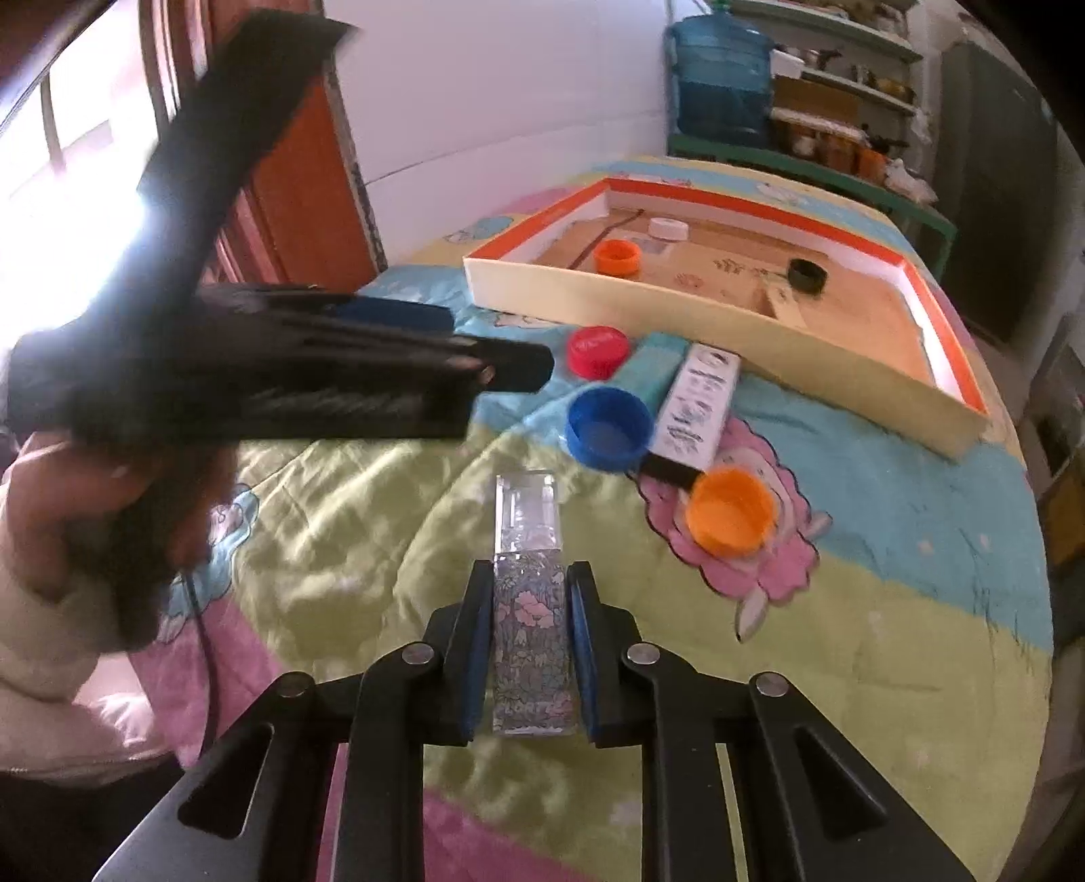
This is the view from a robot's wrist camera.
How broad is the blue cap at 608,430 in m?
About 0.029 m
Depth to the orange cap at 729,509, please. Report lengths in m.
About 0.132 m
